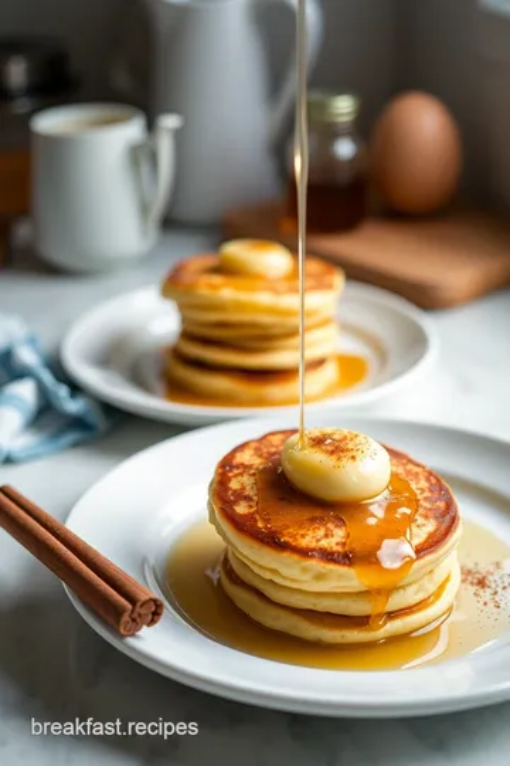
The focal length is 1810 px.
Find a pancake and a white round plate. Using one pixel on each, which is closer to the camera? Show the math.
Pancake: at (318, 525), depth ≈ 69.7 cm
White round plate: at (155, 325), depth ≈ 96.9 cm
Compare the depths: 69.7 < 96.9
Answer: pancake
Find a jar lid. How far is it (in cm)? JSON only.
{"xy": [333, 107], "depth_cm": 105.3}
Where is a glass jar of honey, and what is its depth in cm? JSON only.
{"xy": [333, 166], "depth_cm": 106.5}
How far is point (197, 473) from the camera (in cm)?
79.4
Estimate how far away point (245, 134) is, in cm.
112.3
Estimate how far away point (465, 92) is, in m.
1.135
